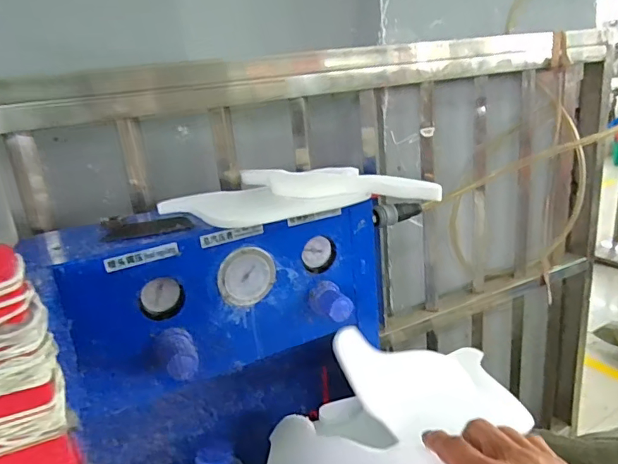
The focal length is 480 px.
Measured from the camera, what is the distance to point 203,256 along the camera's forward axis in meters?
0.444

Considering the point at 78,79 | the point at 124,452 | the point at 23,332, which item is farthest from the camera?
the point at 124,452

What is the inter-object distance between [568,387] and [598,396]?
3.003 feet

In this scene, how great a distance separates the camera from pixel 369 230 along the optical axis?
52.3 cm

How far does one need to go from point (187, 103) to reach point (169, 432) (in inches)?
15.56

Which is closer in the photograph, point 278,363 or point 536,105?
point 278,363

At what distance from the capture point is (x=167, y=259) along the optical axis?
43.0cm

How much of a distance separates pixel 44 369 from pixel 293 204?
301 mm

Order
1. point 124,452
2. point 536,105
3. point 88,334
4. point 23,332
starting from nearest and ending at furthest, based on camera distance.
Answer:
point 23,332, point 88,334, point 124,452, point 536,105

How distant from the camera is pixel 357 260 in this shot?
529mm

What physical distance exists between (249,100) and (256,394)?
374 millimetres

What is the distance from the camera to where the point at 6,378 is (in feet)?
0.679

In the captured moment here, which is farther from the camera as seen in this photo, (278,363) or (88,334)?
(278,363)

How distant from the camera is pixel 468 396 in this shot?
0.486m

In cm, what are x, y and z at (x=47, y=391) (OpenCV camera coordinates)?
(-12.1, 7.4, 22.3)

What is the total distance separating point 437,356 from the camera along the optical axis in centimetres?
49.3

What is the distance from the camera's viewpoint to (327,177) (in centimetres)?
49.9

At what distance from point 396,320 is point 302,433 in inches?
13.96

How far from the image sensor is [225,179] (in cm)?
57.5

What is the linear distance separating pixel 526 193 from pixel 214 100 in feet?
1.839

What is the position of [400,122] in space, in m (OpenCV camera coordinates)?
(0.135, -0.161, 0.710)

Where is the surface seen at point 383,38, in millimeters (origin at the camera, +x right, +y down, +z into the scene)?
(103, -265, 661)

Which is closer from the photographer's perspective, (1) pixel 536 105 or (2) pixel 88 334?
(2) pixel 88 334
